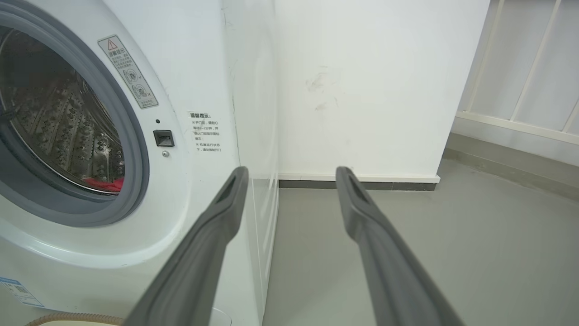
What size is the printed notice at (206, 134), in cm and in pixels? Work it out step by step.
Physical size ≈ 4.7 cm
Edges: (203, 113), (210, 152)
Apparent size = sqrt((210 - 203)^2 + (152 - 113)^2) = 40 px
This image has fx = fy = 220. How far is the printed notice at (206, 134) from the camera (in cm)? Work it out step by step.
Depth = focal length * physical size / apparent size = 220 * 4.7 / 40 = 25.9 cm
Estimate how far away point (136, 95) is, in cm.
26.2
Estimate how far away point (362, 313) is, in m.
0.54
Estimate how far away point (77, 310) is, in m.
0.48
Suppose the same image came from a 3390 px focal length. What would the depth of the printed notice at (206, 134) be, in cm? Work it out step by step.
Depth = focal length * physical size / apparent size = 3390 * 4.7 / 40 = 398.3 cm
